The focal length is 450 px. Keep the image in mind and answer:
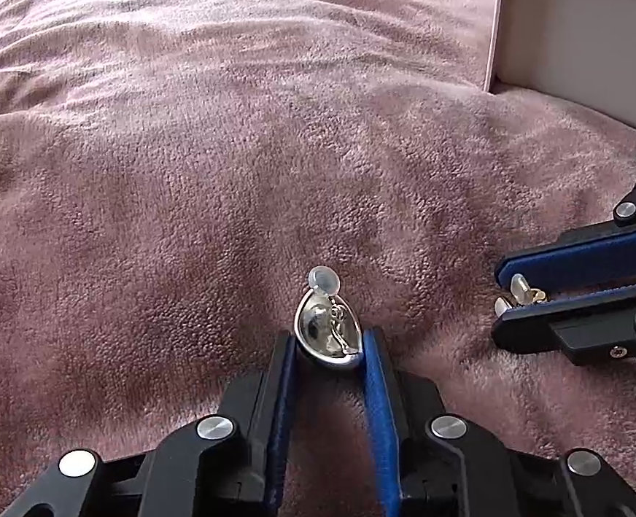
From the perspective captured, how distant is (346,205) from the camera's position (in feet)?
0.49

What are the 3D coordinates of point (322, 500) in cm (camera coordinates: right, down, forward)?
(0.1, 5.7, 9.4)

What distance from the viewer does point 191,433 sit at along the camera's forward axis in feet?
0.26

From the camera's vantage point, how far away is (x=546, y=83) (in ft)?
0.70

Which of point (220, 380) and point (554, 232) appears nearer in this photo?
point (220, 380)

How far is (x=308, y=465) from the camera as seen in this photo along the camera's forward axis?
100 millimetres

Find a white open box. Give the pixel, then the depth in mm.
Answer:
(594, 21), 169 mm

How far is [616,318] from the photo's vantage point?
10.2 cm

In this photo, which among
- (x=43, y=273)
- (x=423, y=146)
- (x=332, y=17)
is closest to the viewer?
(x=43, y=273)

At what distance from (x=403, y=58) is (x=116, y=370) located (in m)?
0.21

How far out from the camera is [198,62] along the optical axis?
0.21m

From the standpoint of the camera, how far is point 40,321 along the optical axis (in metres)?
0.11

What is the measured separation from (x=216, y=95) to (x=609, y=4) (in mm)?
196

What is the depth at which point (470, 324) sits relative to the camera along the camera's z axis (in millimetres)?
126

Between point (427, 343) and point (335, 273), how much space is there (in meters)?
0.03

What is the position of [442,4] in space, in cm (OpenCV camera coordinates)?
(8.8, -17.9, 27.2)

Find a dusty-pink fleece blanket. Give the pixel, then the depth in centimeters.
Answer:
(141, 138), 16.5 centimeters

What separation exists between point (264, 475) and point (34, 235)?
116 mm

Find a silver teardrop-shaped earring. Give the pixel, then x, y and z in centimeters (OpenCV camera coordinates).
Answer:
(327,329), at (0.2, 2.0, 12.2)

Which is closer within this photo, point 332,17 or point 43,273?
point 43,273
